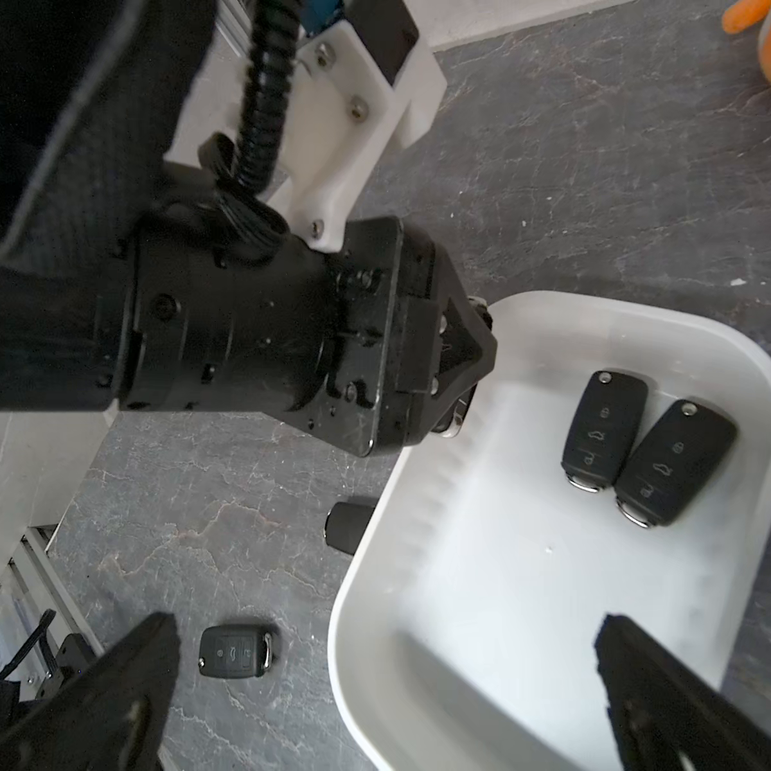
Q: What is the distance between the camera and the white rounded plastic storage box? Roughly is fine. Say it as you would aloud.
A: two hundred seventy millimetres
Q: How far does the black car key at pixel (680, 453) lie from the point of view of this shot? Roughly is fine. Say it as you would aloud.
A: two hundred twenty-eight millimetres
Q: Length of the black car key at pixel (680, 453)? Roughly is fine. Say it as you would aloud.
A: sixty-nine millimetres
